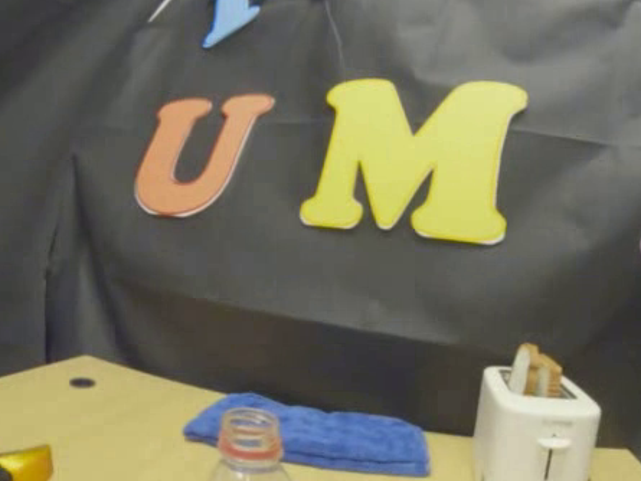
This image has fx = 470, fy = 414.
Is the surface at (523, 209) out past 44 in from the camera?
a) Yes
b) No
b
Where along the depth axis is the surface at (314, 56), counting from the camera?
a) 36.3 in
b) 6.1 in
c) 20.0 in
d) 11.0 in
a
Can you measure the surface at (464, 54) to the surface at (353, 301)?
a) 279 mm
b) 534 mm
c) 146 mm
b
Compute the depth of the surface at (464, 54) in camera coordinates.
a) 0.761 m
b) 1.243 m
a
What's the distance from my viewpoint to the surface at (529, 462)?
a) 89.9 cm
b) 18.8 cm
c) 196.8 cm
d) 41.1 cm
d
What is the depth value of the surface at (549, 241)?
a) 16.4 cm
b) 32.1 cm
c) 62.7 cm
c
